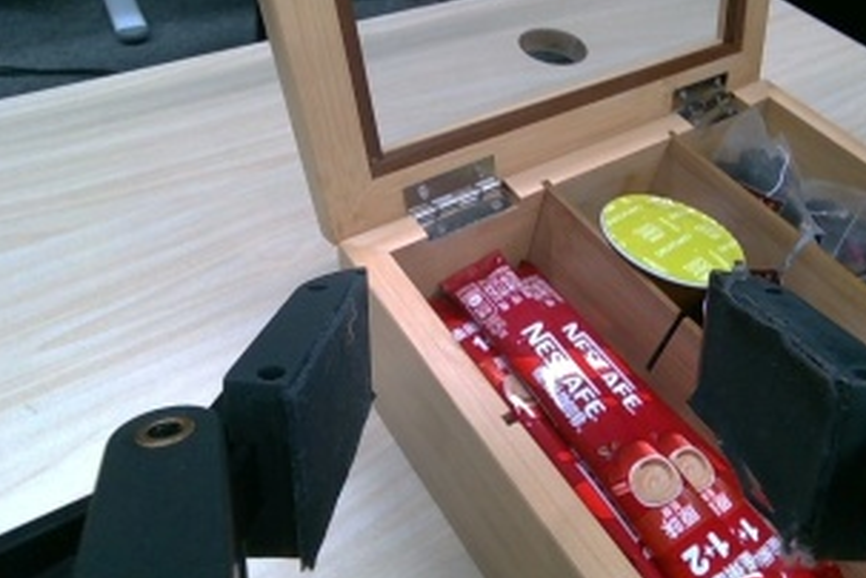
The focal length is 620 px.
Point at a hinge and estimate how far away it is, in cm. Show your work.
Position in the image: (458, 196)
Opposite edges: (446, 174), (467, 224)
Apparent span = sqrt((467 - 446)^2 + (224 - 174)^2) = 54 px
Actual span: about 1.9 cm
Distance from the camera = focal length * actual span / apparent span = 620 * 1.9 / 54 = 21.8 cm
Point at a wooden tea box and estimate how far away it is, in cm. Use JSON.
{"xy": [484, 107], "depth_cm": 22.5}
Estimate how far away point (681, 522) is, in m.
0.172
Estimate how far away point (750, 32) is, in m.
0.286
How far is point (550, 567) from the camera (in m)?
0.158
